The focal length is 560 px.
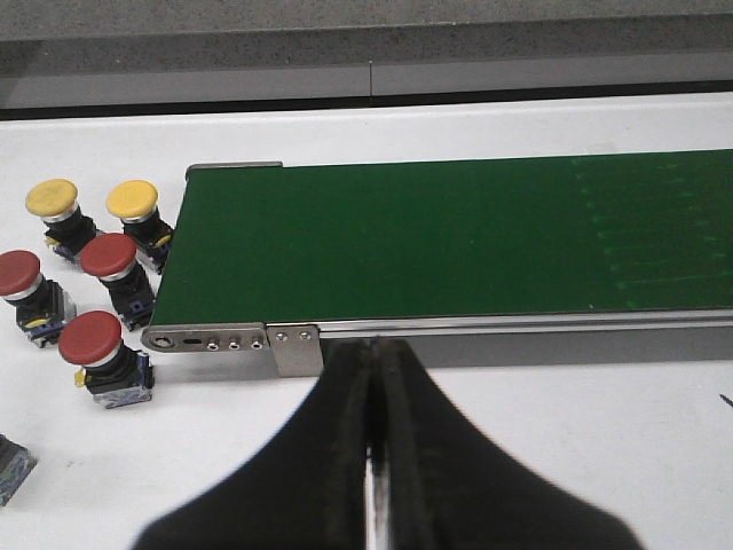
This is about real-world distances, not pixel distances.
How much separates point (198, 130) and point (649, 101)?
48.2 centimetres

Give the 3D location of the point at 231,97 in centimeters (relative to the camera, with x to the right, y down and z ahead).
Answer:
(-14.7, -16.4, 61.0)

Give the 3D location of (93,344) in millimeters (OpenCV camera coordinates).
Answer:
(-171, 59, 353)

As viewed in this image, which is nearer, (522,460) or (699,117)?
(522,460)

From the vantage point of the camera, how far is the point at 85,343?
354 millimetres

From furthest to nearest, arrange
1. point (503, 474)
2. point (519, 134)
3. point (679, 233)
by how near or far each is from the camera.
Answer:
point (519, 134), point (679, 233), point (503, 474)

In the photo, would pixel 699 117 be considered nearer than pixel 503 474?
No

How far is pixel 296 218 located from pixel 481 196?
0.143 metres

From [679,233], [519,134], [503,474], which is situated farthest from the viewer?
[519,134]

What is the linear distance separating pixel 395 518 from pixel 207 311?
322mm

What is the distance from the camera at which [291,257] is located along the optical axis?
1.314 ft

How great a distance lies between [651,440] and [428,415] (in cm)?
35.8

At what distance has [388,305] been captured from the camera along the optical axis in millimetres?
371

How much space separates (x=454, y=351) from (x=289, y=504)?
1.224 ft

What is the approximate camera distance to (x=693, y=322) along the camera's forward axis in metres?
0.369

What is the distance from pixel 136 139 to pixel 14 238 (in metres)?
0.154

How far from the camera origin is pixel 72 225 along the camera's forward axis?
0.453 m

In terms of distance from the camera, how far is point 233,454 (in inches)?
15.07

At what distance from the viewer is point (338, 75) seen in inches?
23.13

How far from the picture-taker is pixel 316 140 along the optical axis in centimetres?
58.3

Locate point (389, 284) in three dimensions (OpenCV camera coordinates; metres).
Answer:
(0.015, 0.024, 0.382)

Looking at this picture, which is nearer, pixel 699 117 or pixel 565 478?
pixel 565 478

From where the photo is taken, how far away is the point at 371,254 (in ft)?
1.308
